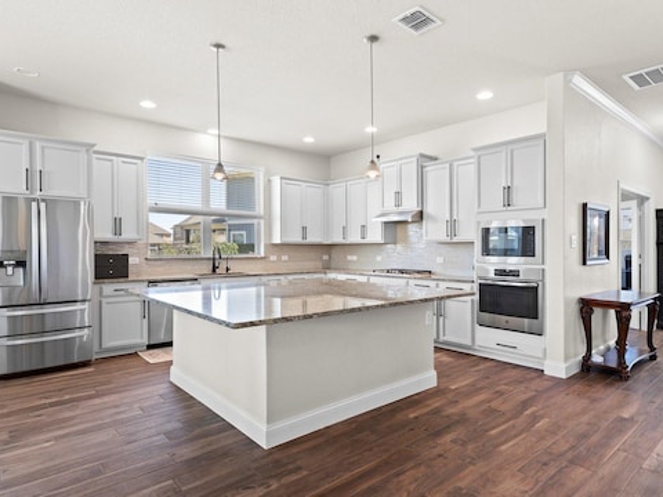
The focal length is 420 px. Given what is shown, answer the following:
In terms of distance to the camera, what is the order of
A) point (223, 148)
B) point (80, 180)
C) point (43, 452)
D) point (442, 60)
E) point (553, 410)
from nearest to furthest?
1. point (43, 452)
2. point (553, 410)
3. point (442, 60)
4. point (80, 180)
5. point (223, 148)

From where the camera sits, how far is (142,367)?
14.8 ft

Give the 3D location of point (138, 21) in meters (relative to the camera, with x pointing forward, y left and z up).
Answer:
(3.19, 1.42, 1.68)

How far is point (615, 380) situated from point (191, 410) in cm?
377

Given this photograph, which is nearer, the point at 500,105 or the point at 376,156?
the point at 500,105

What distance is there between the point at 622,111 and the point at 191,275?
225 inches

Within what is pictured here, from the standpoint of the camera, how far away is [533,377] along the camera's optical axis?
3.97 m

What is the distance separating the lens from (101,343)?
494 centimetres

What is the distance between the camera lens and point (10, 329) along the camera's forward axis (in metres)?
4.28

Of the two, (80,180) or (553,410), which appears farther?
(80,180)

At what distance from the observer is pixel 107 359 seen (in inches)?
192

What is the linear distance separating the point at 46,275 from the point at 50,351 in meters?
0.78

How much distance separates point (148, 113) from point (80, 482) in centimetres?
436

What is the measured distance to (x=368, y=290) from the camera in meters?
3.53

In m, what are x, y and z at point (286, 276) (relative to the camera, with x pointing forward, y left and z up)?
(6.65, 0.69, -0.44)

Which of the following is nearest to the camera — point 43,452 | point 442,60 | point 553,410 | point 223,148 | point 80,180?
point 43,452

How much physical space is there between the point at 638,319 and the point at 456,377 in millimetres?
4037

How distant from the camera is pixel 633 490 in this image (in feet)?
6.95

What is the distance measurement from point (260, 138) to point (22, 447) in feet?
16.1

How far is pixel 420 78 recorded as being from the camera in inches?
164

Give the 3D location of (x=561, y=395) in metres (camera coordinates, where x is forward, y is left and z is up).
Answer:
(3.48, -1.95, -1.24)

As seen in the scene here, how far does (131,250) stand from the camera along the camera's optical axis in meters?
5.65

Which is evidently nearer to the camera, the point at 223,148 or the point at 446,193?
the point at 446,193
